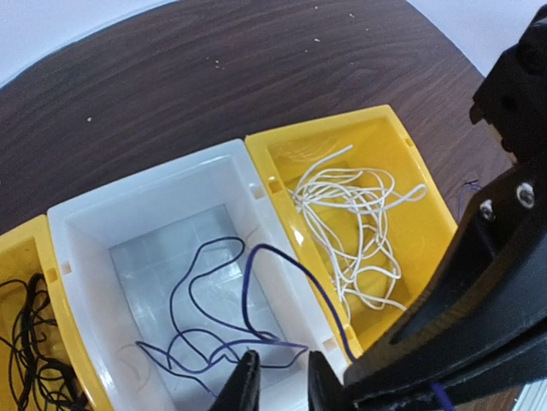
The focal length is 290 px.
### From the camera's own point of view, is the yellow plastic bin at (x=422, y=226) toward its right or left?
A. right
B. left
A. right

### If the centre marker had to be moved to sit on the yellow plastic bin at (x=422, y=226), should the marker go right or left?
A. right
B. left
A. right

